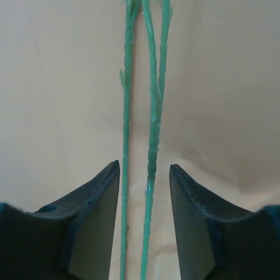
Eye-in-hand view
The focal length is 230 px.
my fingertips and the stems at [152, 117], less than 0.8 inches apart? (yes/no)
no
